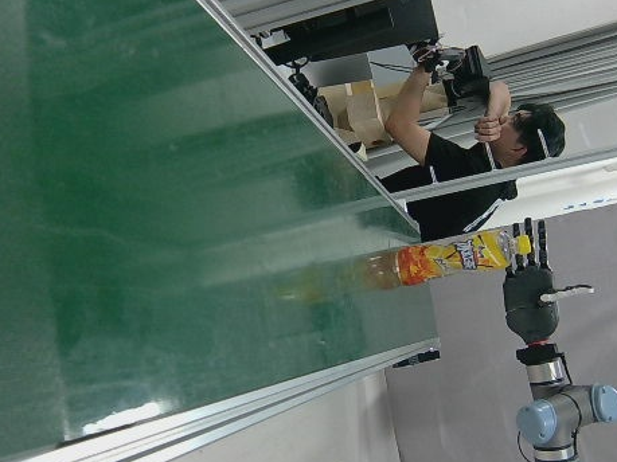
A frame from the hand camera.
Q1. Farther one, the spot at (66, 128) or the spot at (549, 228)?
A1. The spot at (549, 228)

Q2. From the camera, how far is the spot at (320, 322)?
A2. Approx. 52.8 cm

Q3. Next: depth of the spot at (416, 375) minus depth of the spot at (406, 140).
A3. Approx. -28.2 cm

